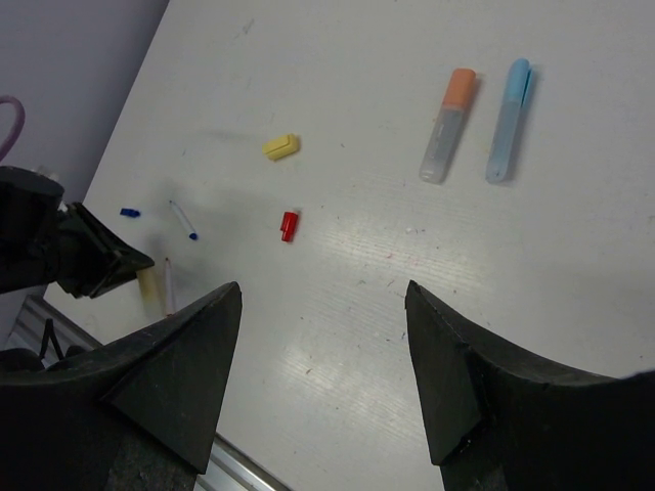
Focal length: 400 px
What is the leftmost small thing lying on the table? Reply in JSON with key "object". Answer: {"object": "dark blue cap"}
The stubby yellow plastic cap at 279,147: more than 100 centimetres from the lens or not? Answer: No.
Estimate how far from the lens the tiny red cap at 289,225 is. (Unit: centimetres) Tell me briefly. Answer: The tiny red cap at 289,225 has a depth from the camera of 46.4 centimetres.
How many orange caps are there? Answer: There is one orange cap.
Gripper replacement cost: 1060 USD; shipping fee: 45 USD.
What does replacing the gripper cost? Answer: Replacing the gripper costs 1060 USD.
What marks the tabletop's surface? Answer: Small specks and scuffs
